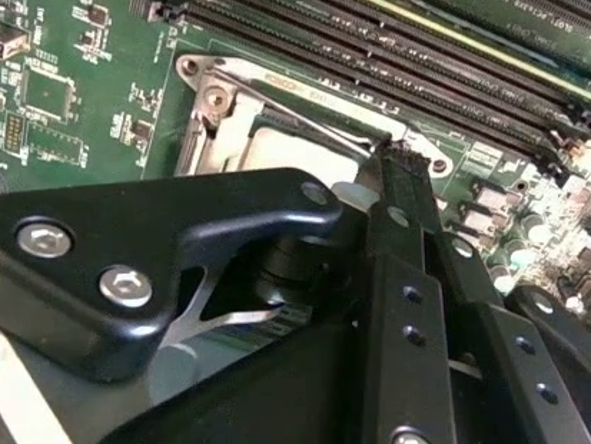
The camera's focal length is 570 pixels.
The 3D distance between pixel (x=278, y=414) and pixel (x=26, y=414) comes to 0.03 meters.
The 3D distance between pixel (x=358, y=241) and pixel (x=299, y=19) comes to 0.09 meters.
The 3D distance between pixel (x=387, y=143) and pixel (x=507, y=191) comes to 0.05 meters.
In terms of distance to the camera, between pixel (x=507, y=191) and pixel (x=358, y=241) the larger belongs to pixel (x=507, y=191).
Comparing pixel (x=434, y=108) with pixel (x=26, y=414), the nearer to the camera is pixel (x=26, y=414).
